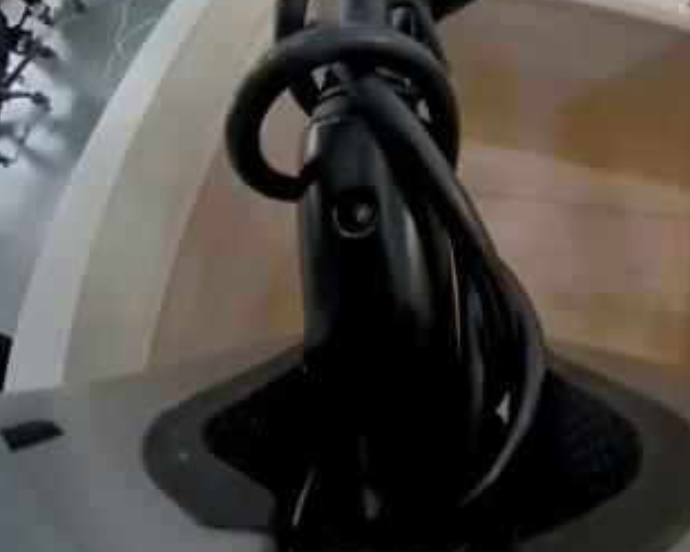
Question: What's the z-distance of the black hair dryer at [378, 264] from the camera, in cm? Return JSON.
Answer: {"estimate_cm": 7.9}

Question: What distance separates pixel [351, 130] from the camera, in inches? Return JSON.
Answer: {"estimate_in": 2.9}

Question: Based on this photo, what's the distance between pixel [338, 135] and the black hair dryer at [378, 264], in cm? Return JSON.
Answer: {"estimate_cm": 3.2}

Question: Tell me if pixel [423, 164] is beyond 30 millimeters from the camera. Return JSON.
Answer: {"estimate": true}

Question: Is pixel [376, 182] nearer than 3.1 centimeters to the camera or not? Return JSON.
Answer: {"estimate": false}

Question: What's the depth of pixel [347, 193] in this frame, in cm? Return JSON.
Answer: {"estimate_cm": 7.7}

